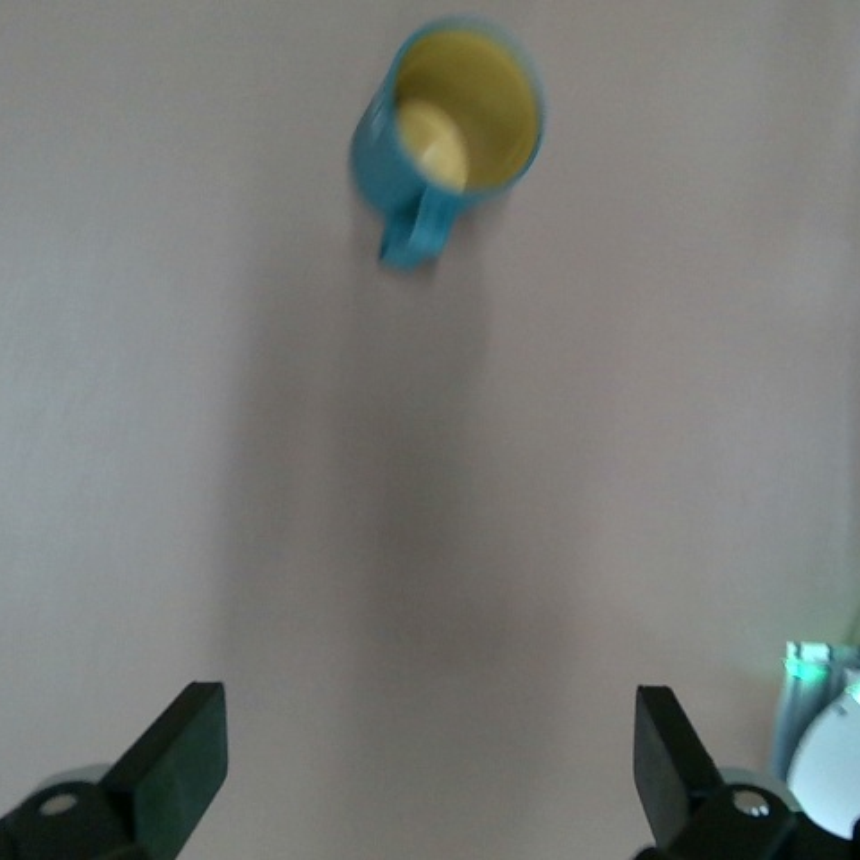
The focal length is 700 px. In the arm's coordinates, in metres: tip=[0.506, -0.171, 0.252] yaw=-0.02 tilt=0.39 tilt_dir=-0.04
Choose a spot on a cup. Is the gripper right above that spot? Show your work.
Cup: pixel (445, 135)
Going straight down, the gripper lands at: (292, 509)
Offset right in the image ≈ 0.094 m
Offset up in the image ≈ 0.215 m
Image right, in the arm's axes = (cos(yaw), sin(yaw)) = (cos(-0.02), sin(-0.02)) = (1.000, -0.020)
Image up, in the arm's axes = (-sin(yaw), cos(yaw)) = (0.020, 1.000)
Move = offset right × image right + offset up × image up = 0.094 × (1.000, -0.020) + 0.215 × (0.020, 1.000) = (0.098, 0.213) m
New position = tip + move = (0.506, -0.171) + (0.098, 0.213) = (0.604, 0.042) m
Distance to move = √(0.098² + 0.213²) = 0.234 m
Lined up (within 0.02 m)? 0.234 ≥ 0.02, so no
